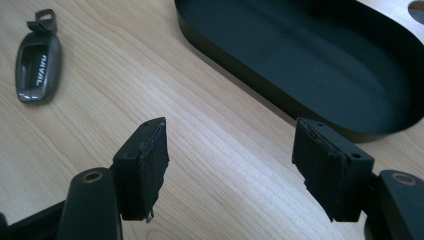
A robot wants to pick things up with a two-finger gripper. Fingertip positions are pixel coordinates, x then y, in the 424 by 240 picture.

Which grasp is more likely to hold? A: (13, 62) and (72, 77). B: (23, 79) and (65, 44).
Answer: A

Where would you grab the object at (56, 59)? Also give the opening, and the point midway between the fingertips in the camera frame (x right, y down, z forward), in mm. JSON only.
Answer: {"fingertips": [[14, 57], [72, 50]], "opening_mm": 61, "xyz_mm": [-187, -73, 241]}

